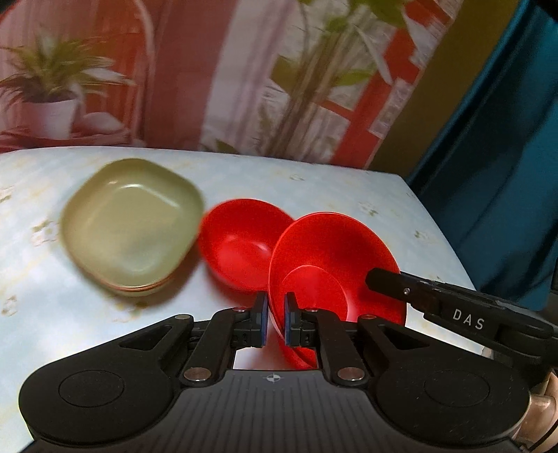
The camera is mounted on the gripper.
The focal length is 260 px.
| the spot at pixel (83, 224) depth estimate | 217 mm |
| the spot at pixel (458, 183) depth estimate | 501 mm |
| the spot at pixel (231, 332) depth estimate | 83 mm |
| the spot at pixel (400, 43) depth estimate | 342 mm |
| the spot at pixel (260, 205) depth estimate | 282 mm |
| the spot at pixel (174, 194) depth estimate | 268 mm |
